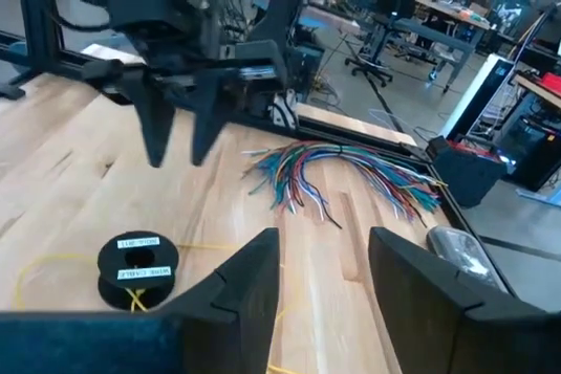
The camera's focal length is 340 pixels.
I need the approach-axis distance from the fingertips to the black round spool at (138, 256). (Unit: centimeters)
16.9 cm
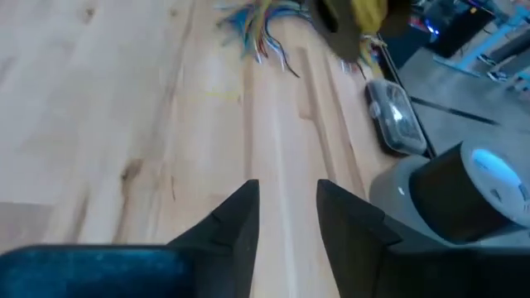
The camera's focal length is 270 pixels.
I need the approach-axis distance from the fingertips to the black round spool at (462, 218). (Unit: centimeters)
13.7 cm
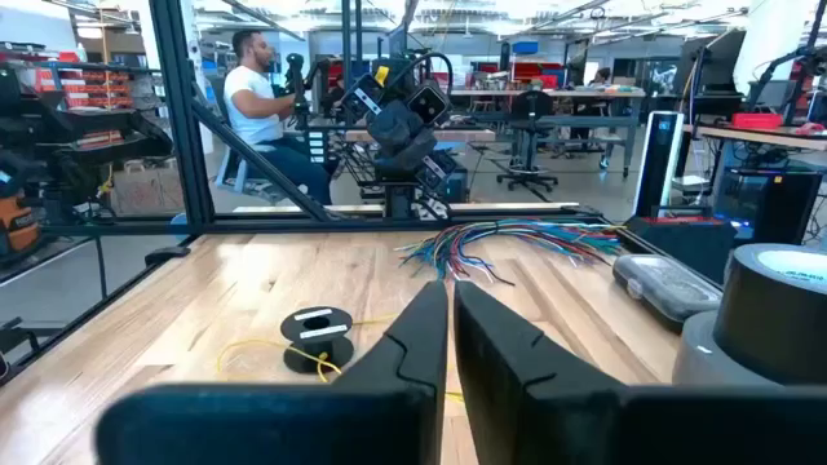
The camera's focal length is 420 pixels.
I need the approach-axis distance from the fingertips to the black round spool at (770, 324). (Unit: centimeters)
14.8 cm
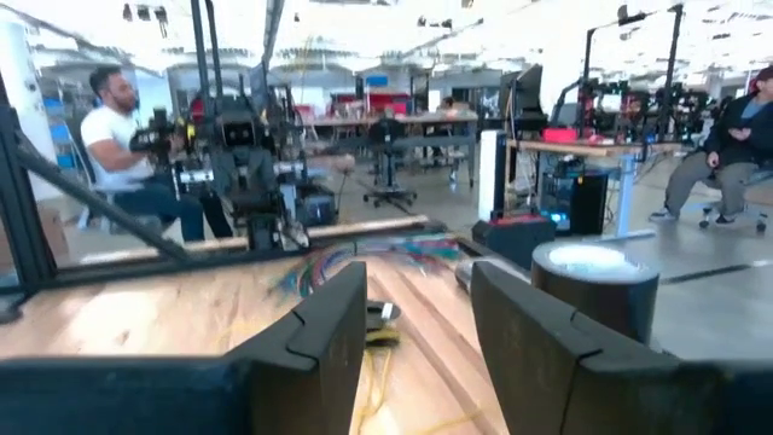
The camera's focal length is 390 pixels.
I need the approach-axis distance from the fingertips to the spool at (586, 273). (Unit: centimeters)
19.1 cm
